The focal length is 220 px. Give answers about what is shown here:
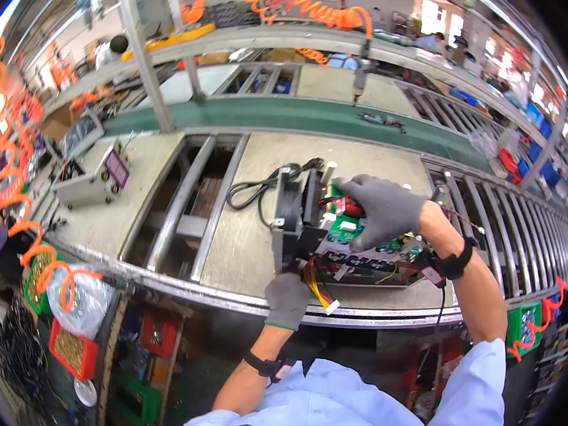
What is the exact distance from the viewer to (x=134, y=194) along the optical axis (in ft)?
2.131

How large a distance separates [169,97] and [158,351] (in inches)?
55.97

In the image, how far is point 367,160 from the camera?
0.732 m

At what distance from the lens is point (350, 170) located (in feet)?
2.278

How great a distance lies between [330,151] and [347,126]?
0.214m

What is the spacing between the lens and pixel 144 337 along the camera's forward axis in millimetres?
648

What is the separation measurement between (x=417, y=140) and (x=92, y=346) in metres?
1.411

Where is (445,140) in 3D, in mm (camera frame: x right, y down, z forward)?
(852, -380, 864)

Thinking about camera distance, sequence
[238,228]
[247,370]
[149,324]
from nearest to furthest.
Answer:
[247,370] < [238,228] < [149,324]

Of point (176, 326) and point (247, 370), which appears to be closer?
point (247, 370)

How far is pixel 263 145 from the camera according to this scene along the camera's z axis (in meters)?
0.777

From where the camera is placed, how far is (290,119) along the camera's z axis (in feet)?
2.910

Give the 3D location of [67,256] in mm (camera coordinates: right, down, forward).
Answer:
(-783, 154, 484)

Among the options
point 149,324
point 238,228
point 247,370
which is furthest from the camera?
point 149,324

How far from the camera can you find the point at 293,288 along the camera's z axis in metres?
0.391

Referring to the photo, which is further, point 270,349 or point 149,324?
point 149,324

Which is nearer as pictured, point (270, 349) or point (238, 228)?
point (270, 349)

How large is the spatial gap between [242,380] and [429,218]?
399 mm

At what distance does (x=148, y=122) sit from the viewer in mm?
1009

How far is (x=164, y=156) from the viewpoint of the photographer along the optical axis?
0.775 metres

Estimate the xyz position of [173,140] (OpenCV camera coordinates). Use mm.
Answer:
(-478, -320, 831)

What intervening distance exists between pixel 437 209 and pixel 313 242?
0.692ft

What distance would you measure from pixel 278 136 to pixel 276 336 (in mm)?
693
